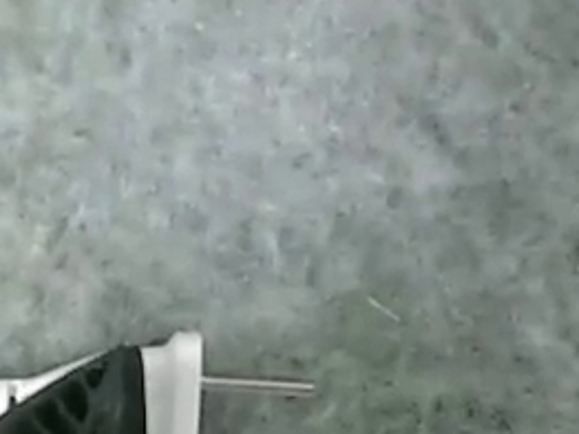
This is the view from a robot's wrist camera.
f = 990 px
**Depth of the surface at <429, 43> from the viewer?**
14.8 centimetres or so.

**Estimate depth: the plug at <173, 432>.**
Estimated at 13.1 centimetres.

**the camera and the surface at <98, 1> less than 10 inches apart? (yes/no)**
Yes

